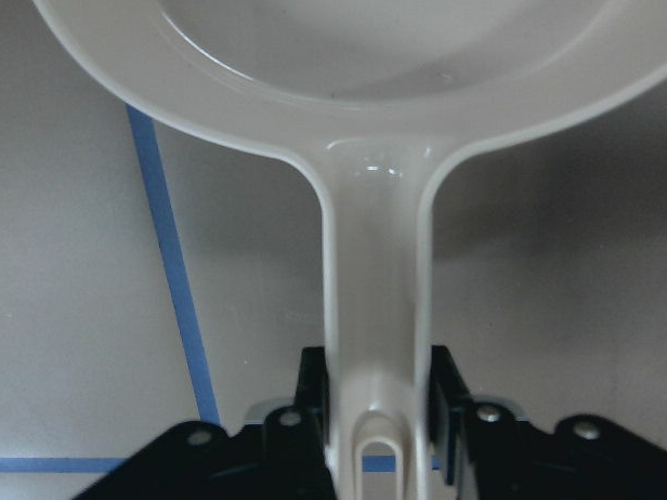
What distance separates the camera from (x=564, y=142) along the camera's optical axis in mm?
190

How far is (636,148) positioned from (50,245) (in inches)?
9.74

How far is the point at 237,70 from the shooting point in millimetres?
187

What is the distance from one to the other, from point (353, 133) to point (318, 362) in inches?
2.79

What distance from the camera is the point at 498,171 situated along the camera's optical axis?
196 millimetres

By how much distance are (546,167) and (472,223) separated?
0.114ft

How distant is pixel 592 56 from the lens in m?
0.162

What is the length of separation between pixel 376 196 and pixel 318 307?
0.085 meters

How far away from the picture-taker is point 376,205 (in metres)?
0.151

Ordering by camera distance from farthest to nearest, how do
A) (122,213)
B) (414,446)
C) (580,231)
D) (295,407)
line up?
(122,213)
(580,231)
(414,446)
(295,407)

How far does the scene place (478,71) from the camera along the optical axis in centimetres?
17.9

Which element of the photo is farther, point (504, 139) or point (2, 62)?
point (2, 62)

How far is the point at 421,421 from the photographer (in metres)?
0.143

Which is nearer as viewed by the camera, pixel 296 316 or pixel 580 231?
pixel 580 231

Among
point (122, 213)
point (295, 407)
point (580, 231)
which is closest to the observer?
point (295, 407)

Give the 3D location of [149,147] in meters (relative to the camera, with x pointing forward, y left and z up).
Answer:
(0.210, 0.076, 0.042)

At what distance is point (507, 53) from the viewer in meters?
0.176

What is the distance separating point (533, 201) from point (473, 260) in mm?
33

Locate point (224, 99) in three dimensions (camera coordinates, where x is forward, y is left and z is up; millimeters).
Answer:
(170, 36, 51)

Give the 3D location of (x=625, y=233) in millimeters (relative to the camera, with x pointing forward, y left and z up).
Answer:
(198, -115, 7)

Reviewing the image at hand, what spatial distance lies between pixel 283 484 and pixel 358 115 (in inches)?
5.15

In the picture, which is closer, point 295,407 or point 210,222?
point 295,407

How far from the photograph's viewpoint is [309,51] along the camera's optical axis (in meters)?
0.183
